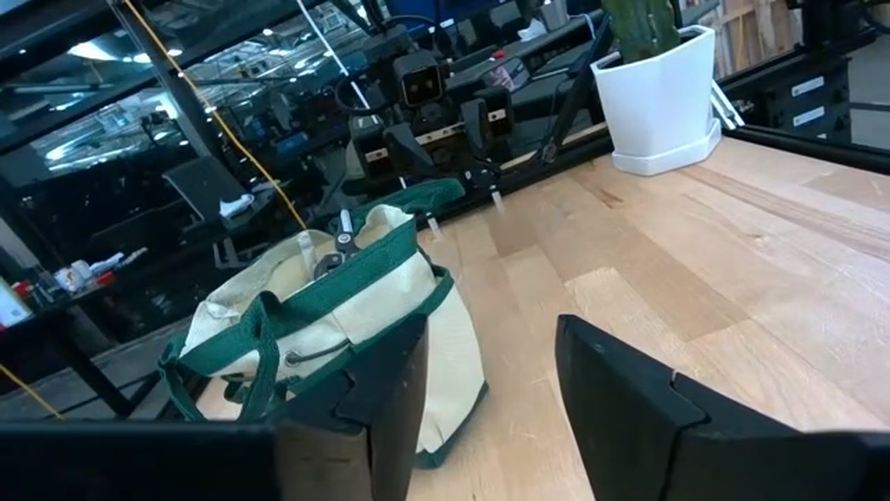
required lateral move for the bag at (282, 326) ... left
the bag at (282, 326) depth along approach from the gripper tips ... 14 centimeters
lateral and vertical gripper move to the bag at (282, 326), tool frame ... left: 11 centimeters; down: 7 centimeters
